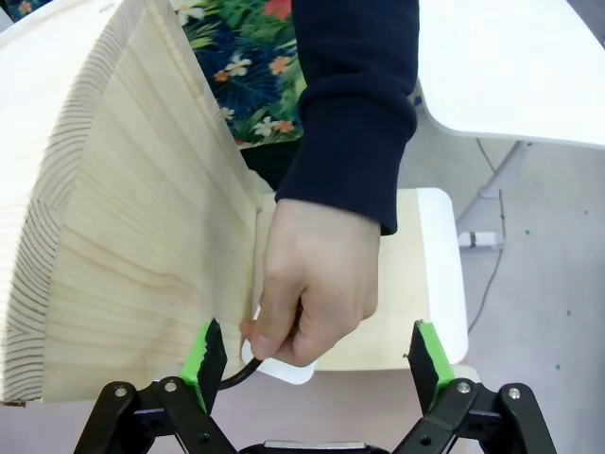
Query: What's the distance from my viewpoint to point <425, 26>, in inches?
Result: 22.4 inches, roughly.
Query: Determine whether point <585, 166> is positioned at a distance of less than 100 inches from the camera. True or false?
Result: True
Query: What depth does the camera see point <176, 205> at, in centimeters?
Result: About 19.0 centimeters.
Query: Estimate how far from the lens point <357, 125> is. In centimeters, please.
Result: Estimated at 19.6 centimeters.
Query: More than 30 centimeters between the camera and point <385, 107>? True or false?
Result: False
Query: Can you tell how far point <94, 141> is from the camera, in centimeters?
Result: It's roughly 11.2 centimeters from the lens.
